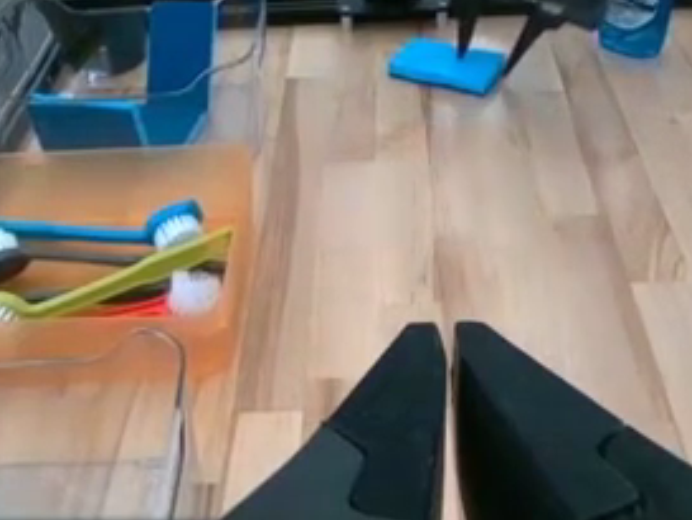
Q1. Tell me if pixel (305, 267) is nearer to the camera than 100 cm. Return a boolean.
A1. True

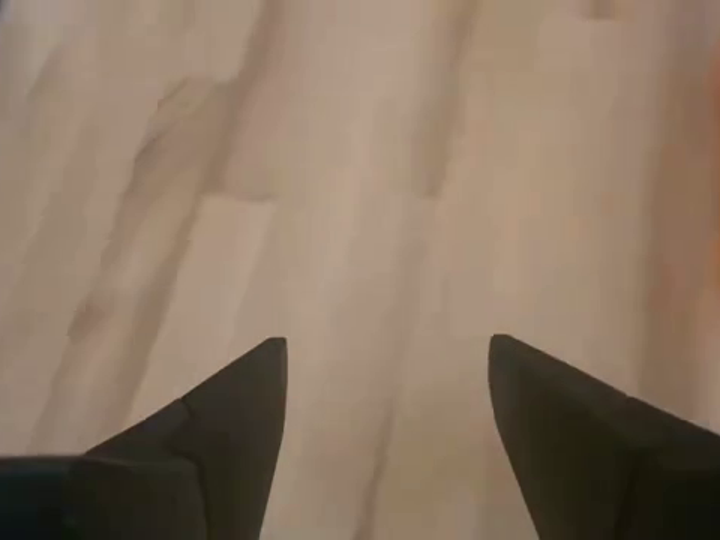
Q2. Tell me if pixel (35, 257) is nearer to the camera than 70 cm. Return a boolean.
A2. True

